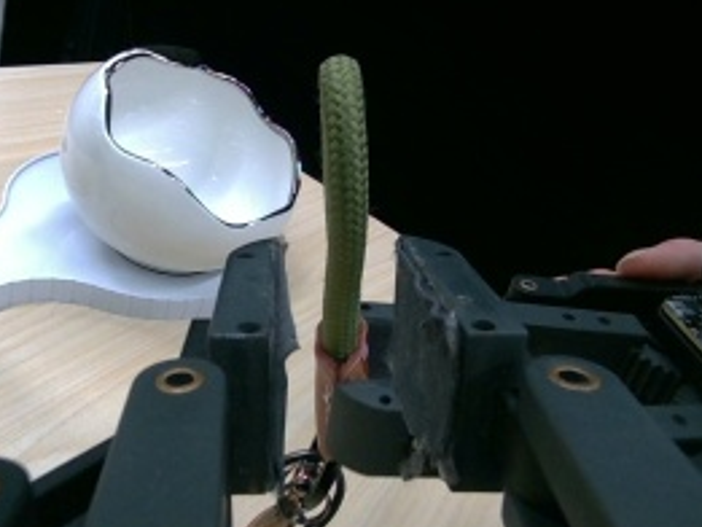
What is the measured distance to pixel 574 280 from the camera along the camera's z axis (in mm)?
188

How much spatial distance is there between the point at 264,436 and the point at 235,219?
294 mm

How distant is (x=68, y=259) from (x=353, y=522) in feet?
0.654

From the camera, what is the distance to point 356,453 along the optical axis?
0.459 feet

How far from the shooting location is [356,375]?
0.139m

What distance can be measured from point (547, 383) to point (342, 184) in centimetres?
4.0

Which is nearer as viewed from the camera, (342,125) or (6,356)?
(342,125)

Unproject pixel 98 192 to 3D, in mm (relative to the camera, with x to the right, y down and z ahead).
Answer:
(-125, -35, 276)

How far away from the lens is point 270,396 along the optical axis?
8.0 cm

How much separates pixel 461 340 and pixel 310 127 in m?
1.067

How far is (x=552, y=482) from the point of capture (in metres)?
0.065

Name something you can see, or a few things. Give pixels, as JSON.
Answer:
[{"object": "green cord", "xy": [342, 192]}]

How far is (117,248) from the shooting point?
302 millimetres

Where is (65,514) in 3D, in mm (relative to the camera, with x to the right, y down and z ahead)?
(-33, 29, 66)

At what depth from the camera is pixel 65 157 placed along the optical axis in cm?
28.7

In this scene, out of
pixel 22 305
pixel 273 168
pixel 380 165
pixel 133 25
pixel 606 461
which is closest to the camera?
pixel 606 461

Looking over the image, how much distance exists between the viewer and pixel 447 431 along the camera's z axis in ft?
0.273

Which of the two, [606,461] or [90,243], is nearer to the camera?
[606,461]
